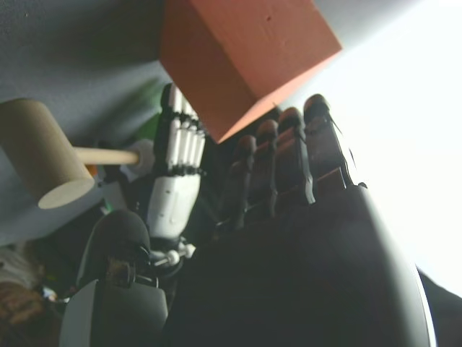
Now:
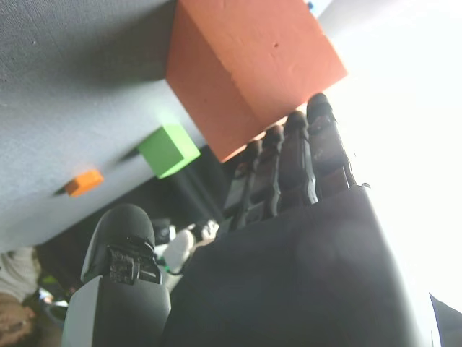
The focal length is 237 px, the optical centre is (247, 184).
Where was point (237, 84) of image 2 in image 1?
[230, 57]
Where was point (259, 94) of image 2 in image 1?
[252, 67]
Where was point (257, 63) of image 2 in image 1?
[249, 37]
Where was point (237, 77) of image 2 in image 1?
[229, 50]
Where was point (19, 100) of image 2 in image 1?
[13, 77]
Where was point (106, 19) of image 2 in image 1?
out of view
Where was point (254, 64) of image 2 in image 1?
[247, 37]
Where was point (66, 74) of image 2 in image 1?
[59, 51]
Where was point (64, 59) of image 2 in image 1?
[57, 34]
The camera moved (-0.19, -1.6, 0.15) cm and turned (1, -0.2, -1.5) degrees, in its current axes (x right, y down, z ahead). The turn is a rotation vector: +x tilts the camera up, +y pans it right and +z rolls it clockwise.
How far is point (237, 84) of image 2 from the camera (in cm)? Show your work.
Match in image 1: (230, 57)
Lens distortion: small
With the camera's turn undone = (230, 57) rotated by (-1, 0.2, 1.5) degrees = (234, 62)
Parallax in y = 62 - 84 = -22 px
Pixels from centre = 62 - 184 = -122 px
Depth = (focal length * move down - pixels from centre * move ahead) / parallax = (237 * (-1.6) - (-122) * 0.15) / (-22) = (-379.2 - (-18.3)) / (-22) = -360.9 / (-22) = 16.4 cm
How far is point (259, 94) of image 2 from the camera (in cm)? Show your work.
Match in image 1: (252, 67)
Lens distortion: small
With the camera's turn undone = (252, 67) rotated by (-1, 0.2, 1.5) degrees = (256, 72)
Parallax in y = 72 - 94 = -22 px
Pixels from centre = 72 - 184 = -112 px
Depth = (focal length * move down - pixels from centre * move ahead) / parallax = (237 * (-1.6) - (-112) * 0.15) / (-22) = (-379.2 - (-16.8)) / (-22) = -362.4 / (-22) = 16.5 cm
